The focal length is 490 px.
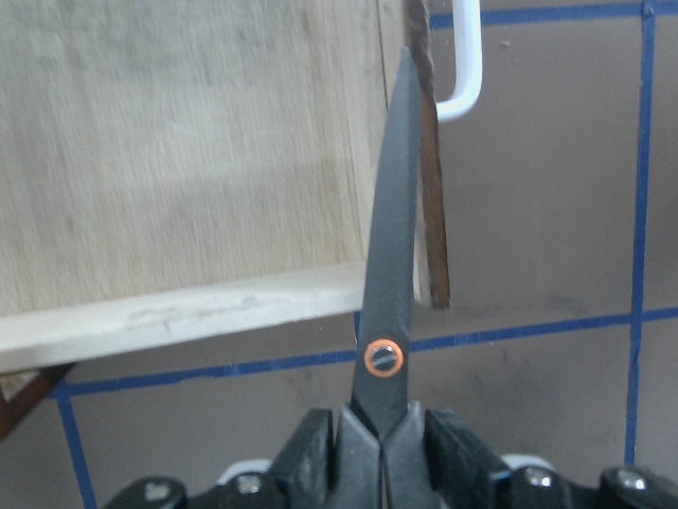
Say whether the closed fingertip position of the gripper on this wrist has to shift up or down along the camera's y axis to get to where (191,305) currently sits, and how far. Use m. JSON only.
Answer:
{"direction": "up", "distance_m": 0.030}

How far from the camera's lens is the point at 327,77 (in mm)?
287

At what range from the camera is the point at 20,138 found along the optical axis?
0.915 ft

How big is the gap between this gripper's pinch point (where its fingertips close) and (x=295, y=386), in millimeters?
253

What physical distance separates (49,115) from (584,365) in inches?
17.48

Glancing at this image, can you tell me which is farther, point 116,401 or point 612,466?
point 612,466

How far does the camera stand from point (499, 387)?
0.424 metres

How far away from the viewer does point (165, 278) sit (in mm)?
301

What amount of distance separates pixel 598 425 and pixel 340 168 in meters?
0.342

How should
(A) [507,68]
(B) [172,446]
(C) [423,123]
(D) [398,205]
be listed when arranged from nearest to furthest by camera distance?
(D) [398,205], (C) [423,123], (A) [507,68], (B) [172,446]

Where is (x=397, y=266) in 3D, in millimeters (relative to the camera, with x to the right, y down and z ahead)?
(17, 3, 144)

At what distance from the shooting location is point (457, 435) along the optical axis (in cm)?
13.1

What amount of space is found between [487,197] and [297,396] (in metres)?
0.223

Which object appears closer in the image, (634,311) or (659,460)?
(634,311)

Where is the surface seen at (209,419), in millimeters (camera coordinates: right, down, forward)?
(-107, 133, 400)

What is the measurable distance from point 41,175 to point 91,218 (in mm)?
36

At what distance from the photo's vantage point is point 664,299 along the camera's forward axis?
0.427 meters

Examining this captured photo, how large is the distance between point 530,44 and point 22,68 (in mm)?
343

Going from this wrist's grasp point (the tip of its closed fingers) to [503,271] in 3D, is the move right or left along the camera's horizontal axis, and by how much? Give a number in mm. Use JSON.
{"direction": "right", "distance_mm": 122}

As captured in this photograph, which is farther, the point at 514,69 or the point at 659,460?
the point at 659,460

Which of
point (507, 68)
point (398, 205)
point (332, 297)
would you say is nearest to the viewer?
point (398, 205)

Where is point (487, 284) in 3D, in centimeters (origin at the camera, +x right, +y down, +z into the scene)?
(12.2, 2.3, 40.6)

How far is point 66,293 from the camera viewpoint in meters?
0.297

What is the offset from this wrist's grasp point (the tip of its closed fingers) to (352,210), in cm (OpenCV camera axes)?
(-0.5, -8.6, 14.3)

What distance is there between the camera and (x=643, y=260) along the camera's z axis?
0.418 meters

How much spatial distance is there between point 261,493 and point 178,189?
0.747ft

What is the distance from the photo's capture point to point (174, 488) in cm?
10.1
